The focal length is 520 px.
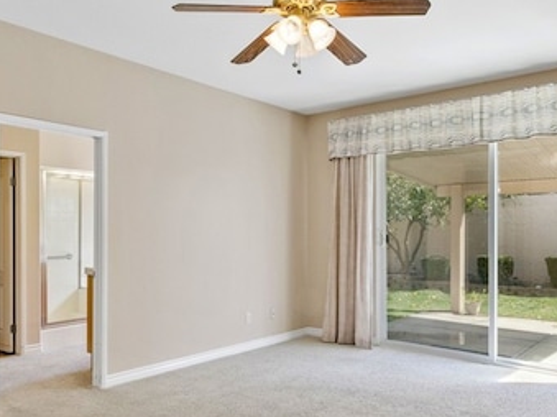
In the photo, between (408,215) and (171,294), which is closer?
(171,294)

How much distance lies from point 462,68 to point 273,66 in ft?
5.27

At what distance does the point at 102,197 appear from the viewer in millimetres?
4092

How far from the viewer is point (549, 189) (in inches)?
179

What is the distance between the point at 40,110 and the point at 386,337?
3.99 meters

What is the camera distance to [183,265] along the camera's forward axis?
4.71m

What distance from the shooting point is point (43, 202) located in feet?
19.0

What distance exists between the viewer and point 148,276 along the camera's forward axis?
442 cm

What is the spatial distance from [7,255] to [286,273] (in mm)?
2932

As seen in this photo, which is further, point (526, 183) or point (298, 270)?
point (298, 270)

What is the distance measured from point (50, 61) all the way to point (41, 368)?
2.72m

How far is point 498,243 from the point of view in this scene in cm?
477

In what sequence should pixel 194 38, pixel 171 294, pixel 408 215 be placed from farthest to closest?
pixel 408 215 → pixel 171 294 → pixel 194 38

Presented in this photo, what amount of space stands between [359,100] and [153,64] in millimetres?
2218

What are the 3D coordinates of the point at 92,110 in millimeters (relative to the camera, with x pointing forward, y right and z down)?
(4069, -1440, -754)

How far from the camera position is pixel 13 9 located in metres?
3.35

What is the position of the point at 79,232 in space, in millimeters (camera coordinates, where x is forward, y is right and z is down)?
(6197, -2374, 293)

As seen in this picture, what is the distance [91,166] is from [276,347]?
10.2 feet

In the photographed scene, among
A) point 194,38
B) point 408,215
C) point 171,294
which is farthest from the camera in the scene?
point 408,215

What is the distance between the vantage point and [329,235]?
232 inches

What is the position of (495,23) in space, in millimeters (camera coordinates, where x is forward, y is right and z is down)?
(3485, 1455, -1234)

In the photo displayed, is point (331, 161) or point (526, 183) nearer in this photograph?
point (526, 183)

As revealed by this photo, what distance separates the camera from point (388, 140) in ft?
17.6
